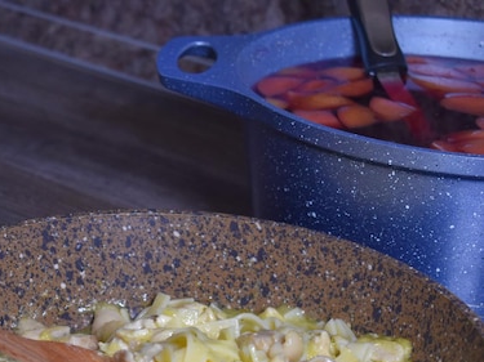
Give the depth of the pot handle at (214,76) relative to the camera. About 87.8 centimeters.
Does the point at (364,260) lie beyond 150 centimeters of the camera? No
What's the distance to the point at (40,318) from the camera position? Roughly 84.3 centimeters from the viewpoint.
What's the depth to the point at (460,142)? Roughly 84.7 centimeters from the viewpoint.
The point at (416,129) closer than 200 centimeters to the lens? Yes
